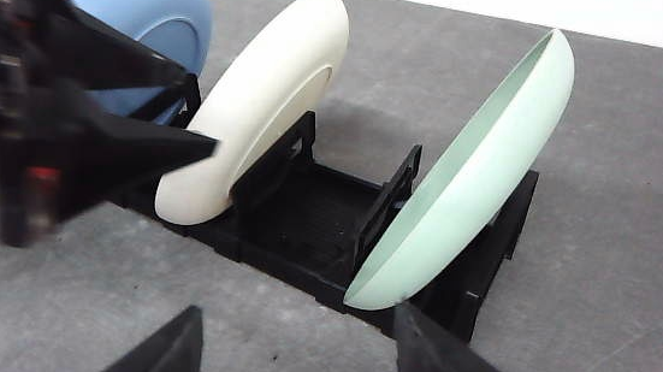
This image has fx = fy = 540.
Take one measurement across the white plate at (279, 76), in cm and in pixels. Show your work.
Actual size ≈ 18.4 cm
Edge pixels: (161, 216), (342, 3)
Size in the image = √((342 − 161)² + (216 − 3)²) = 280 px
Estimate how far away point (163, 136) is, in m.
0.25
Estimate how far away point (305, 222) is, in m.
0.45
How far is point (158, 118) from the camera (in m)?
0.49
